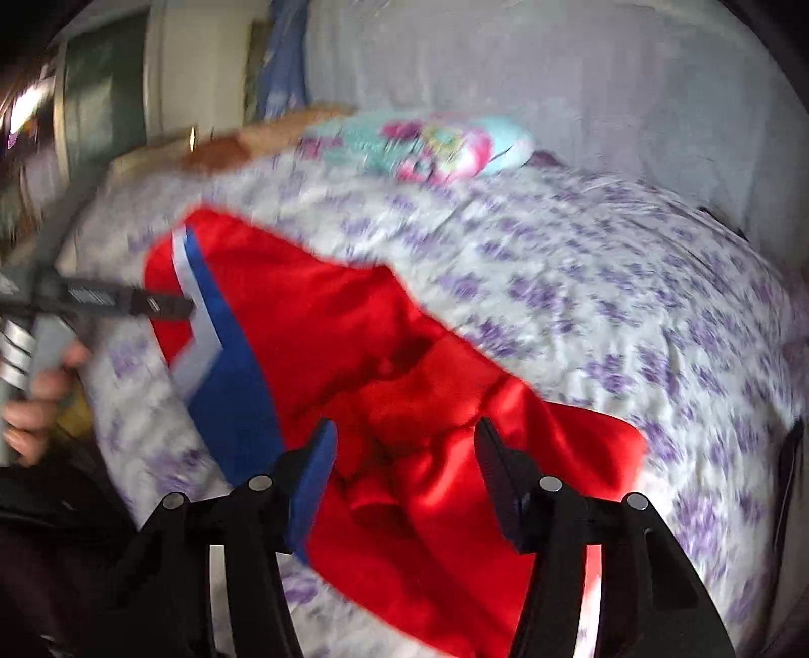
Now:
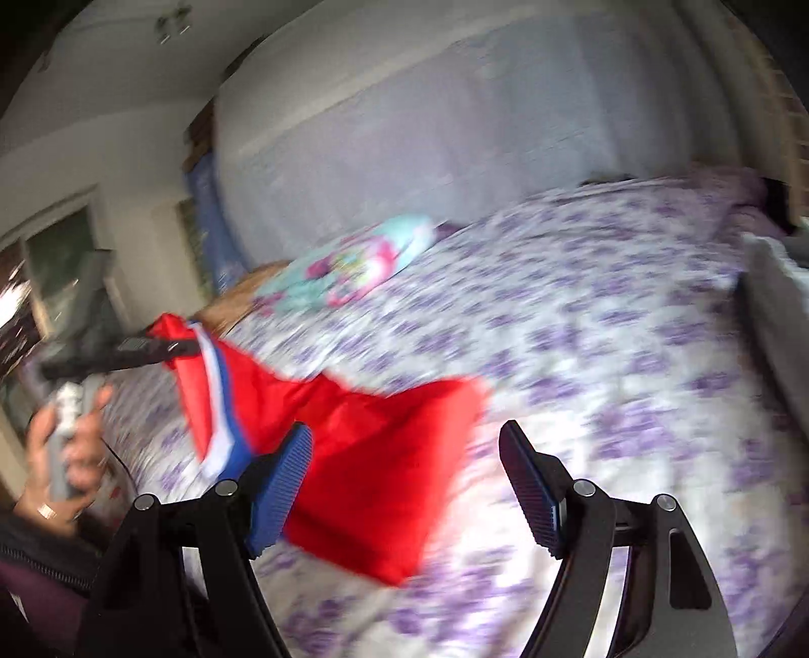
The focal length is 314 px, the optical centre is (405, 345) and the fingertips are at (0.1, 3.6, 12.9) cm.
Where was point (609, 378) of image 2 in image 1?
[693, 452]
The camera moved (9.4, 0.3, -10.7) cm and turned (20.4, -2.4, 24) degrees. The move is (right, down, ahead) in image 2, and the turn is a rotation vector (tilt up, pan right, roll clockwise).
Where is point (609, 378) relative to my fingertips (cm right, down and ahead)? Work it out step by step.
Match in image 1: (693, 452)
Lens distortion: too large to triangulate
Depth ≈ 23.6 cm
Right of the camera ≈ 18.2 cm
Down from the camera ≈ 2.9 cm
Offset = (right, down, depth) - fingertips = (18.2, 2.9, 23.6) - (0.1, 3.6, 12.9) = (18.1, -0.7, 10.7) cm
Between the fingers? no
